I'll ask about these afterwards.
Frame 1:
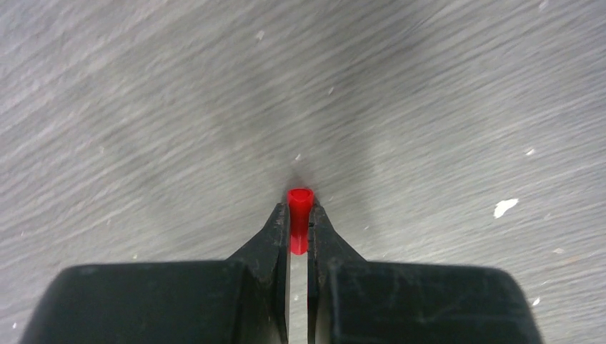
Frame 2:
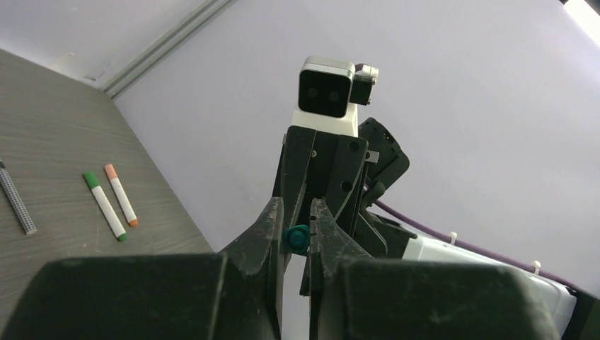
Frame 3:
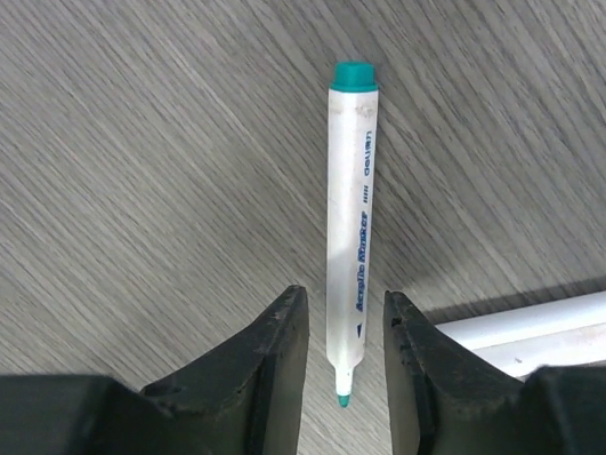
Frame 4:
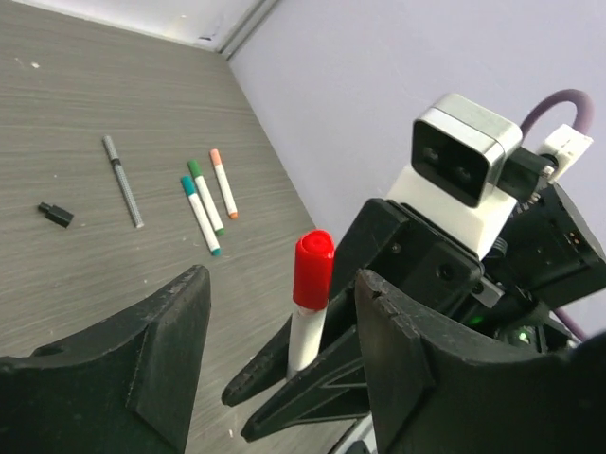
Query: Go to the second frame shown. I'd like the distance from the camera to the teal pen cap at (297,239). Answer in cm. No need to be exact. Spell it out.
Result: thirteen centimetres
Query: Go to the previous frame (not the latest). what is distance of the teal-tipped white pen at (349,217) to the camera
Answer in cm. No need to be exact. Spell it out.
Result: fourteen centimetres
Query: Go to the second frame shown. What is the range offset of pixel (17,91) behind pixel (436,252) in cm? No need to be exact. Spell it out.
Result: twelve centimetres
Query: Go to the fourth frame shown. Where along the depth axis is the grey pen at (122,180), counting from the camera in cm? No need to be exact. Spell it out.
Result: forty-nine centimetres
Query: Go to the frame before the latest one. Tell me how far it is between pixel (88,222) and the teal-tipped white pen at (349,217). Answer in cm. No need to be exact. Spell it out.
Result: nine centimetres
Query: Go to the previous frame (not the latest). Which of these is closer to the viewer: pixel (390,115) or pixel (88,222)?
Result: pixel (390,115)
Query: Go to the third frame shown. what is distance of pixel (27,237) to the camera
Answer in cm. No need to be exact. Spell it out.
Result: seventeen centimetres
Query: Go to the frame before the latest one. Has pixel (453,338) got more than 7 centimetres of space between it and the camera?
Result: yes
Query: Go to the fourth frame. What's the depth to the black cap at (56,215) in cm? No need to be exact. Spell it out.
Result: forty-one centimetres
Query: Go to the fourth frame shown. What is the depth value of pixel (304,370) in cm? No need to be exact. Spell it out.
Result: eighteen centimetres
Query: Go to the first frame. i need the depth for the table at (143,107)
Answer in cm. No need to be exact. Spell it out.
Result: fourteen centimetres
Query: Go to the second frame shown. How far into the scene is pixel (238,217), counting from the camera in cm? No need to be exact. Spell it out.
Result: seventy centimetres
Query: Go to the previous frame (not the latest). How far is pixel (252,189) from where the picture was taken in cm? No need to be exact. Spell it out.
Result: fifteen centimetres
